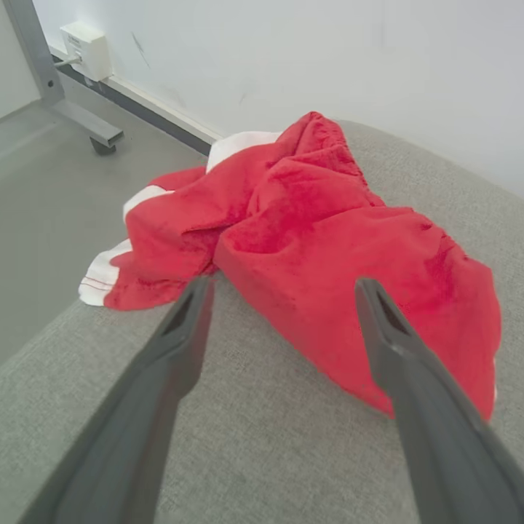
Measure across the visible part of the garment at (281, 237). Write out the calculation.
Physical size ≈ 20.3 cm
Edge pixels: (144, 187), (500, 317)
Size in pixels = √((500 − 144)² + (317 − 187)²) = 379 px
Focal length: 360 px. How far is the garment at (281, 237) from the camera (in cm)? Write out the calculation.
Depth = focal length × physical size / size in pixels = 360 × 20.3 / 379 = 19.3 cm
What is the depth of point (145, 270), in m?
0.21
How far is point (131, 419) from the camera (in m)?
0.06
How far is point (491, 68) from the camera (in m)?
0.40
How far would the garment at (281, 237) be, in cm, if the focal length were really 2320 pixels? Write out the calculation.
Depth = focal length × physical size / size in pixels = 2320 × 20.3 / 379 = 124.3 cm
